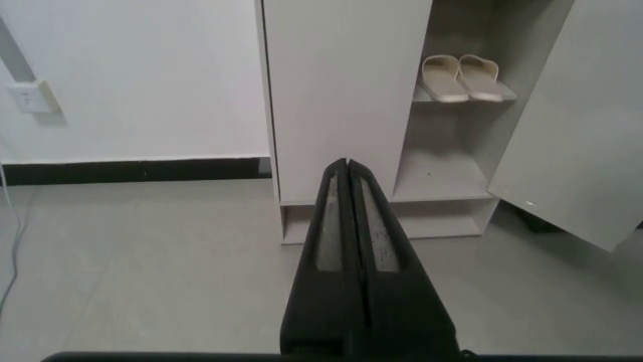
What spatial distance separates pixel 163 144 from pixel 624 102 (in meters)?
1.118

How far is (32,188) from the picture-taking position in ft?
3.498

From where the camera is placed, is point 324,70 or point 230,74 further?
point 230,74

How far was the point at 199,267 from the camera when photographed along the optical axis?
0.864 m

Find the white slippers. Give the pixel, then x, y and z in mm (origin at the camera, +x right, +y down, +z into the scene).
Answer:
(467, 78), at (342, -249, 759)

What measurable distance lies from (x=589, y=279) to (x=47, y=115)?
155.4 centimetres

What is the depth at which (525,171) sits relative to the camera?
75.0 centimetres

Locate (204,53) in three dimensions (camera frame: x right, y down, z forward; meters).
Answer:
(-0.304, -0.345, 0.854)

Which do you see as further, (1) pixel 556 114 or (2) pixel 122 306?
(2) pixel 122 306

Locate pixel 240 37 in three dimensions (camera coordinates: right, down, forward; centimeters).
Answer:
(-20.4, -37.8, 83.4)

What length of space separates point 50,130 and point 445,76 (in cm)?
111.1

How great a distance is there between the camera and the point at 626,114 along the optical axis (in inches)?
22.85

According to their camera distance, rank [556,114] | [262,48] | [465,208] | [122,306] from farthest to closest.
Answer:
1. [465,208]
2. [122,306]
3. [556,114]
4. [262,48]

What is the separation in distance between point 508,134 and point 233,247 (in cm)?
75.4

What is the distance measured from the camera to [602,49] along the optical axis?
56.6 centimetres

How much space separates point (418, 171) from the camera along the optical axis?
0.909 m

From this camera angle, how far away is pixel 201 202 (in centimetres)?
102.7

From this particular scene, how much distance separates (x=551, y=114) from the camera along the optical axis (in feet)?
2.177
